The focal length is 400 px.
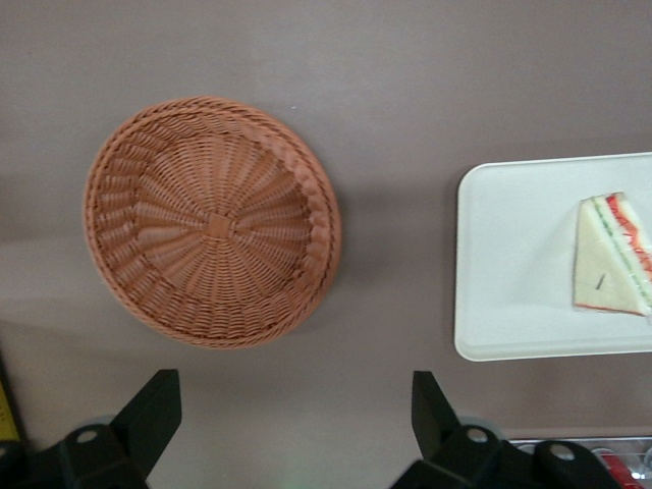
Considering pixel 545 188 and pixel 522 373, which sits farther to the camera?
pixel 522 373

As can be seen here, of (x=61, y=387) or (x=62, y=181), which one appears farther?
(x=61, y=387)

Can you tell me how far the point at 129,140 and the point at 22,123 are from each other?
0.16 meters

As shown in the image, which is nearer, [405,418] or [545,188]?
[545,188]

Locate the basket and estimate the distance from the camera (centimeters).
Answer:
[212, 221], 47.9 centimeters

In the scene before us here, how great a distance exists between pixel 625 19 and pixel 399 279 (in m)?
0.37

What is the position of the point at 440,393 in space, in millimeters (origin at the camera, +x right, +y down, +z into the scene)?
(36, 46, 125)

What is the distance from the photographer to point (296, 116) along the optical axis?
0.46 m

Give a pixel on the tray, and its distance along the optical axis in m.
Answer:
(509, 295), 0.516 m

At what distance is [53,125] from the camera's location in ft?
1.53

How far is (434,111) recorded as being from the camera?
451 millimetres

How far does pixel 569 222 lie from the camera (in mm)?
485

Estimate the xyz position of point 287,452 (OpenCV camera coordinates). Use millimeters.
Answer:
(-63, 311, 604)

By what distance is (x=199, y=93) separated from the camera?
45.0cm

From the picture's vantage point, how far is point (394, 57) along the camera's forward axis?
1.427ft

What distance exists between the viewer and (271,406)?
0.58 metres

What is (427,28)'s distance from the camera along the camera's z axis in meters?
0.43

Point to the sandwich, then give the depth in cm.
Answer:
(610, 270), 44.1 cm

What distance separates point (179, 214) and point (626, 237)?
519 millimetres

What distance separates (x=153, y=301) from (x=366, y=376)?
0.995 feet
